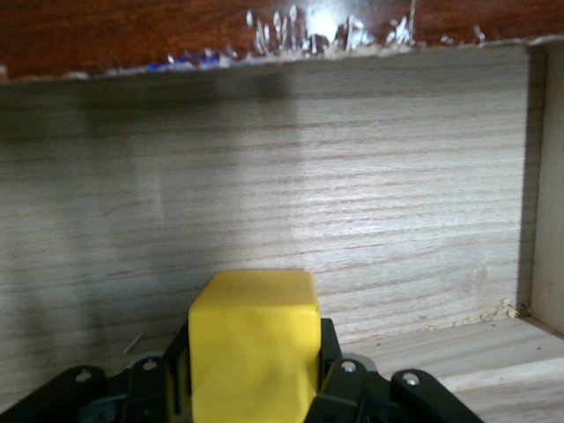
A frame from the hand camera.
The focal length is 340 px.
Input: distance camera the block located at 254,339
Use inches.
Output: The camera is 5.1 in from the block located at 254,339.
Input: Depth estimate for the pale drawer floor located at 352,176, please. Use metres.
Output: 0.173 m.
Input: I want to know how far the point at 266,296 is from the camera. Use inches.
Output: I'd estimate 5.5 in.
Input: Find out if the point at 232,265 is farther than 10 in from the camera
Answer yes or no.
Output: no
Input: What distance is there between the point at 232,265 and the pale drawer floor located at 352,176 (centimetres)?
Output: Straight line: 7.6 cm.
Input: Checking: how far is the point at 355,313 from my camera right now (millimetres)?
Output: It's 186 mm away.
